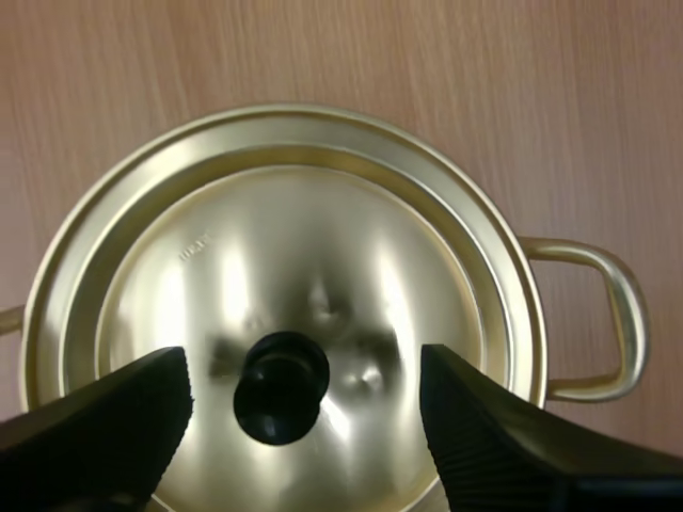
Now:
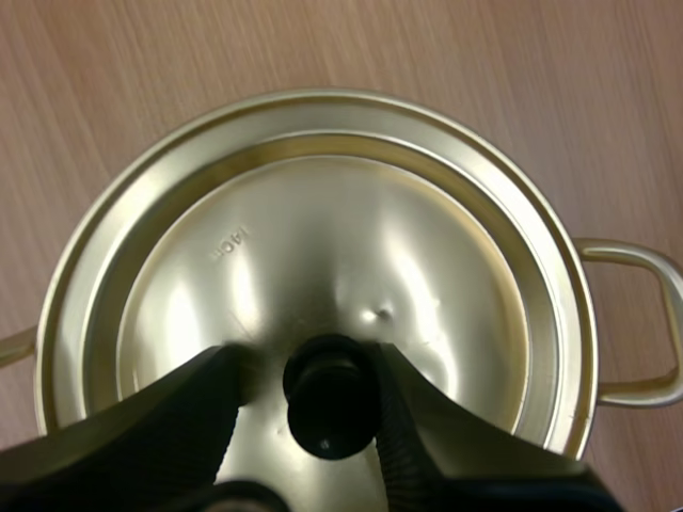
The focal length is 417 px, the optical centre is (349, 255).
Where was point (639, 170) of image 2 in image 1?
out of view
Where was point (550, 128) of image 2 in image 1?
[613, 159]
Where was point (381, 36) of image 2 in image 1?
[464, 52]
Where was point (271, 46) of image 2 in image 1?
[363, 47]
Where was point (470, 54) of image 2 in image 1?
[545, 79]
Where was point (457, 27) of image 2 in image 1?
[537, 52]
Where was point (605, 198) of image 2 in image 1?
[659, 235]
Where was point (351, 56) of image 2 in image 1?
[434, 65]
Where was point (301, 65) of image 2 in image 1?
[387, 67]
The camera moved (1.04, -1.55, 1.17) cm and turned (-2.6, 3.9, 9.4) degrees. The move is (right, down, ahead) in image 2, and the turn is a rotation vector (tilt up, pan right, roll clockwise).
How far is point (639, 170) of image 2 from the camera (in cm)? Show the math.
Match in image 1: out of view, so can't triangulate
Depth ≈ 20.4 cm
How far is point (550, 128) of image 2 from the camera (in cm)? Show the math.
Match in image 1: (613, 159)
Lens distortion: small
Corrected for the turn = (613, 159) rotated by (2.6, -3.9, -9.4) degrees = (558, 104)
Shift in y = 104 - 128 = -24 px
Pixels from centre = 104 - 255 = -151 px
Depth = (focal length * move down - pixels from centre * move ahead) / shift = (417 * (-1.55) - (-151) * 1.17) / (-24) = (-646.35 - (-176.67)) / (-24) = -469.68 / (-24) = 19.6 cm
